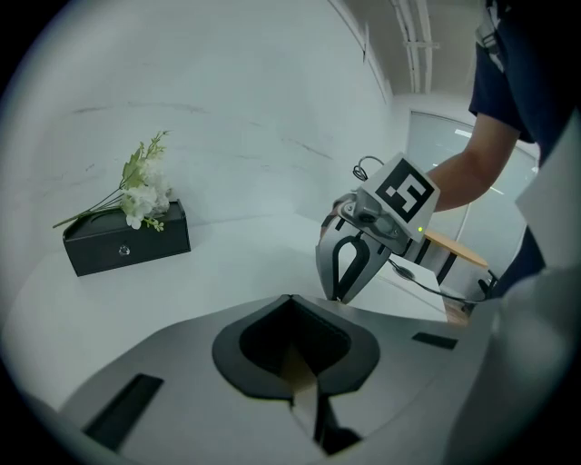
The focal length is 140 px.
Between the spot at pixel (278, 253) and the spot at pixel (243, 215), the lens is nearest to the spot at pixel (278, 253).
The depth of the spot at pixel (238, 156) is 368 mm.
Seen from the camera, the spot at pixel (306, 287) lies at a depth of 224 mm.
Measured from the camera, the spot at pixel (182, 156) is 265 mm away.
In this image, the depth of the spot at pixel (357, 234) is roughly 166 mm.
